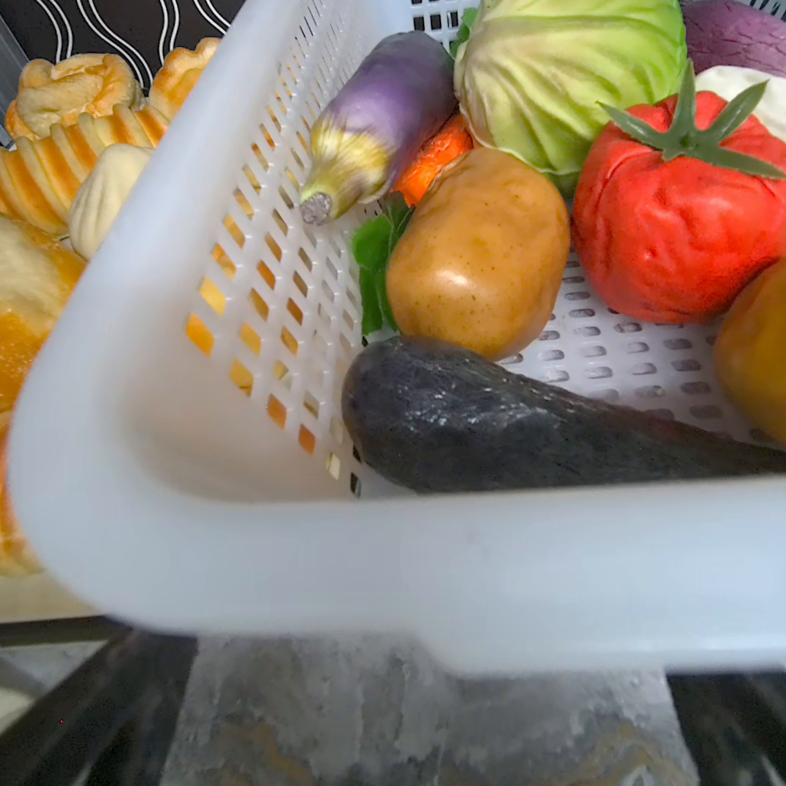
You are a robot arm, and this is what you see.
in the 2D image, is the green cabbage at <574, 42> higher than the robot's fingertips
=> Yes.
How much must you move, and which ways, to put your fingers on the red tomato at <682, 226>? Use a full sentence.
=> I can touch the red tomato at <682, 226> with my fingertips by moving 0.084 metres to the right, 0.049 metres up and 0.096 metres forward.
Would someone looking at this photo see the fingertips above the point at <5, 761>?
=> Yes.
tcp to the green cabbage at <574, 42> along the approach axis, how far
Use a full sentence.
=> Projected onto the approach axis, the distance from the fingertips to the green cabbage at <574, 42> comes to 0.167 metres.
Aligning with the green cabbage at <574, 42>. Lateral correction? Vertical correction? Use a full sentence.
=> Lining the jaws up with the green cabbage at <574, 42> requires a translation of 0.062 metres to the right and 0.101 metres up.
